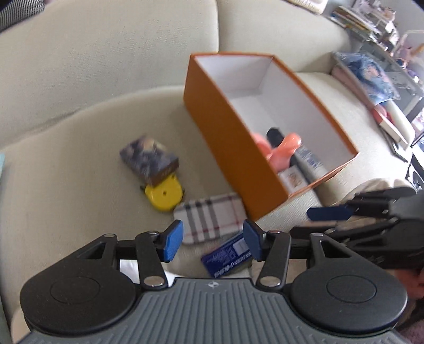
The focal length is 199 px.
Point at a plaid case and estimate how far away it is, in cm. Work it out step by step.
Position in the image: (209, 217)
Endpoints: (205, 198), (215, 238)
Apparent size = sqrt((215 - 205)^2 + (238 - 198)^2) = 41 px
Physical size ≈ 6.1 cm
Distance from the camera = focal length * physical size / apparent size = 199 * 6.1 / 41 = 29.6 cm
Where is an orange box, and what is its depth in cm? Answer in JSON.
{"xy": [233, 148], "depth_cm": 28.8}
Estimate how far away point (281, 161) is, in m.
0.309
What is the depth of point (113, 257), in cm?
7.2
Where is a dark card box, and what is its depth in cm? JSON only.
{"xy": [149, 158], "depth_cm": 28.9}
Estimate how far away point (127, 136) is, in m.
0.343
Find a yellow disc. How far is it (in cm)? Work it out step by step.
Position in the image: (164, 196)
Endpoints: (149, 201), (182, 187)
Apparent size = sqrt((182 - 149)^2 + (201 - 187)^2) = 36 px
Physical size ≈ 5.3 cm
Distance from the camera = focal length * physical size / apparent size = 199 * 5.3 / 36 = 29.3 cm
